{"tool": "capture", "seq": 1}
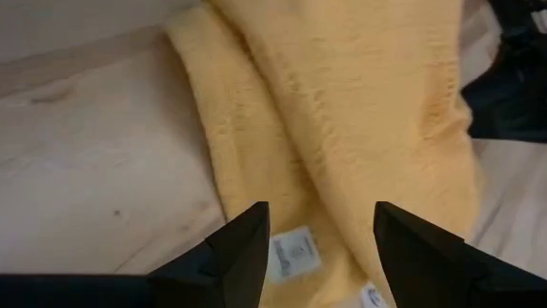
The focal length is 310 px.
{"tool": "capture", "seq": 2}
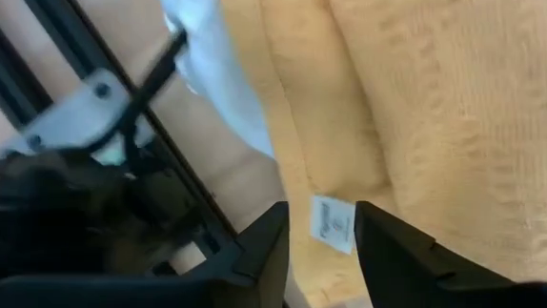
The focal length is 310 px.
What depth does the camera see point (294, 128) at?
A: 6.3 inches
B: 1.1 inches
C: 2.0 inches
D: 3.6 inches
A
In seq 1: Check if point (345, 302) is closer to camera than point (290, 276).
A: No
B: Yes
A
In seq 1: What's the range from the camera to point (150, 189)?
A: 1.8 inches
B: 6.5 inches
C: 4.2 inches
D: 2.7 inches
B
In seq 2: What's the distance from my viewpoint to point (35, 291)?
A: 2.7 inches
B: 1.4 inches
B
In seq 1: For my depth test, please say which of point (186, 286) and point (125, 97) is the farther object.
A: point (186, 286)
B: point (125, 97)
B
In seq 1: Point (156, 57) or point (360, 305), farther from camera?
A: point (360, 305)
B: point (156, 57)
A
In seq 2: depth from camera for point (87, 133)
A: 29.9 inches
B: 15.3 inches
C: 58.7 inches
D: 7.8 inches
D
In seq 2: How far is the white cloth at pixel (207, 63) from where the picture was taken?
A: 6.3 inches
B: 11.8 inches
A
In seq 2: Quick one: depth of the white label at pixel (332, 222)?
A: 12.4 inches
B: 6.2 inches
B
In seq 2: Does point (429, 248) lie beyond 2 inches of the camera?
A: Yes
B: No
A
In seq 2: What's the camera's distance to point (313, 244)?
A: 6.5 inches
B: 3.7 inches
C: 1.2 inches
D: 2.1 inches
A
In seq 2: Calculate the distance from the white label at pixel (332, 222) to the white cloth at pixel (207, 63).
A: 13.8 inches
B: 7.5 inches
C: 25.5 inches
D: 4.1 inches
D
